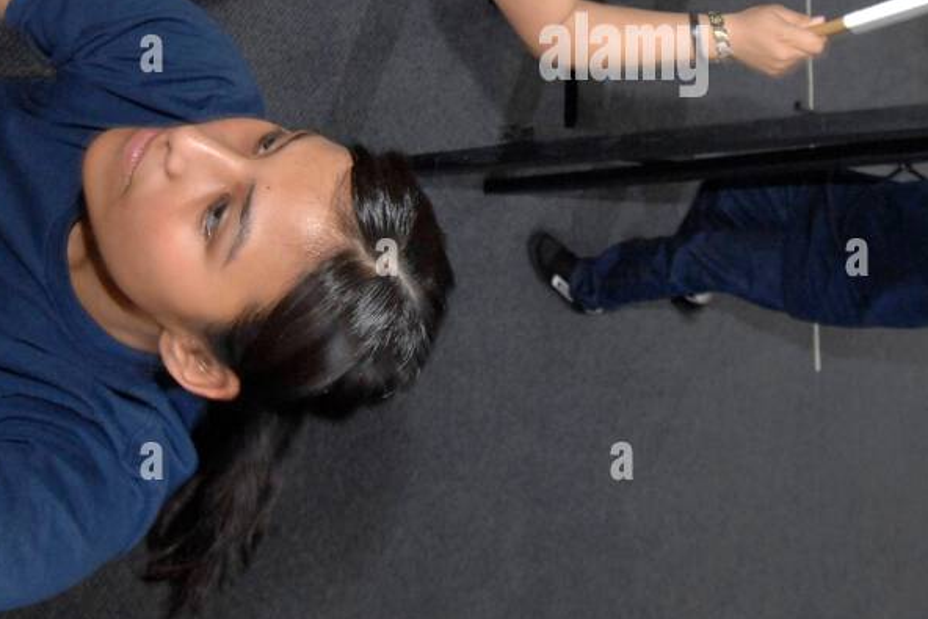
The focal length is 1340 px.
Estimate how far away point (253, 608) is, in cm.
261.9
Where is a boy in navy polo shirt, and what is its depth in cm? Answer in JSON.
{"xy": [916, 253], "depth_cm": 266.5}
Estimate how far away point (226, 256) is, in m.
1.60
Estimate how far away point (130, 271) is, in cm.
157.8
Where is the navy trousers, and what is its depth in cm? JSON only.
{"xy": [706, 251], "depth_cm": 294.2}
